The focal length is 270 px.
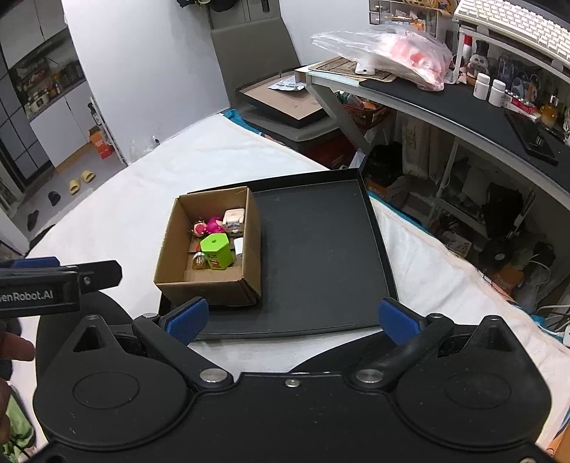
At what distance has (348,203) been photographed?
551mm

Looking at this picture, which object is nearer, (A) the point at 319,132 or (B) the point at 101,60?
(A) the point at 319,132

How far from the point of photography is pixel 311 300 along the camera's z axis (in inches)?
17.09

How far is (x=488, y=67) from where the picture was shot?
40.9cm

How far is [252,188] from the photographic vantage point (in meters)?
0.597

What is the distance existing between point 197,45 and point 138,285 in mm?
1685

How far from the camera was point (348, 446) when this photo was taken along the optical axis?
3.6 centimetres

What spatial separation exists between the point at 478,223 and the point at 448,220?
21.1 centimetres

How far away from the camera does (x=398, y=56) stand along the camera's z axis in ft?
1.325

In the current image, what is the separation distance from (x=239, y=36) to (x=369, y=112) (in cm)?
65.6

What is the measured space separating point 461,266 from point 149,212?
0.730 meters

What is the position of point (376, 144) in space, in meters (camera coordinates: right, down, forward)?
(0.314, -0.339, 0.927)

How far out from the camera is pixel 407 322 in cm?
9.5

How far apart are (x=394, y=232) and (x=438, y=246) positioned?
0.091 metres

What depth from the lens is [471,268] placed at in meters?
0.406

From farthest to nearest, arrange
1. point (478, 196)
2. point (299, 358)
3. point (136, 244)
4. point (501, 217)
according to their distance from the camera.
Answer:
point (478, 196) → point (501, 217) → point (136, 244) → point (299, 358)

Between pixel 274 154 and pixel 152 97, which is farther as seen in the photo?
pixel 152 97

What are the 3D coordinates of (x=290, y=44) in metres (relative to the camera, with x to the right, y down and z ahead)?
(-0.007, -0.883, 1.005)

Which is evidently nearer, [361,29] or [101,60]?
[361,29]

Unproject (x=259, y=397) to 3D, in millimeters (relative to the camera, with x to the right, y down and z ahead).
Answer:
(-7, 35, 50)

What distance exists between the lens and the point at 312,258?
1.586ft

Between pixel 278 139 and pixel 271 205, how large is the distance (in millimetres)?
350

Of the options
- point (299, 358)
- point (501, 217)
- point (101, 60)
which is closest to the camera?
point (299, 358)
